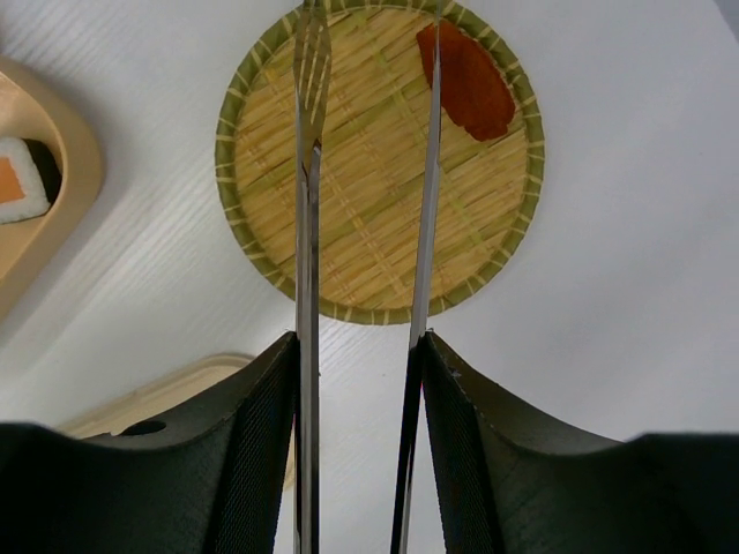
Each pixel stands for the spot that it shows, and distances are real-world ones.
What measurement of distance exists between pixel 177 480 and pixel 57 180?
0.243 m

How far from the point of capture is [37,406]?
0.280 metres

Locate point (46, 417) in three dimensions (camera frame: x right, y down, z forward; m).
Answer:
(-0.203, 0.086, 0.282)

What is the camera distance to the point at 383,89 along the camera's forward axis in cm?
24.5

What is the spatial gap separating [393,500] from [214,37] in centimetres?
31.3

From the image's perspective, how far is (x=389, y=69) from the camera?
0.794 ft

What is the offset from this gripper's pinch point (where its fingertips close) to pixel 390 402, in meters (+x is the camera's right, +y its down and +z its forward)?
(0.018, 0.061, 0.152)

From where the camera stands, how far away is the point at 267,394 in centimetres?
10.2

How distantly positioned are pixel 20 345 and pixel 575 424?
14.36 inches

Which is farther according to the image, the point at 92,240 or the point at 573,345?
the point at 573,345

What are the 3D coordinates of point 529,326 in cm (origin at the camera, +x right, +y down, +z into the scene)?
(10.5, 3.0, 29.7)

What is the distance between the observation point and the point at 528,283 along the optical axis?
0.949 feet

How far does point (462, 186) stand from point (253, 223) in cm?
12.0

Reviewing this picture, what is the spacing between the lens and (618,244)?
288 mm

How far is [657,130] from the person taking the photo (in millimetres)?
273

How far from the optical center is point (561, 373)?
0.307m

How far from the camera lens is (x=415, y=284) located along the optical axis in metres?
0.266

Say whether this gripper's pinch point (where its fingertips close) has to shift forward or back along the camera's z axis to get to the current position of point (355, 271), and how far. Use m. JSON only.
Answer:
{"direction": "forward", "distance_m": 0.115}

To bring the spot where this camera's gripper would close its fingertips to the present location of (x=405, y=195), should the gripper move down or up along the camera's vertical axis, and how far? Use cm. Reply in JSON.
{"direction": "up", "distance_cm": 6.9}

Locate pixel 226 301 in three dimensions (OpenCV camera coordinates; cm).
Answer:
(-8.7, 1.3, 27.5)

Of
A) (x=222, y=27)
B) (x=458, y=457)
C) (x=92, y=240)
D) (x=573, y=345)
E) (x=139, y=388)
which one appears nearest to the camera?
(x=458, y=457)

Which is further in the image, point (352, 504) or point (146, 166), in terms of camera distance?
point (352, 504)

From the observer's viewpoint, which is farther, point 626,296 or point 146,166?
point 626,296

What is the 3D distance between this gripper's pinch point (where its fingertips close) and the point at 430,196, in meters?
0.135

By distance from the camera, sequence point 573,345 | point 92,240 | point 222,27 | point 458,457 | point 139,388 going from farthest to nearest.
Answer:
point 573,345
point 139,388
point 92,240
point 222,27
point 458,457

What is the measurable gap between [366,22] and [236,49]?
0.235 feet

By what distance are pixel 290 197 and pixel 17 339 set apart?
18.7cm
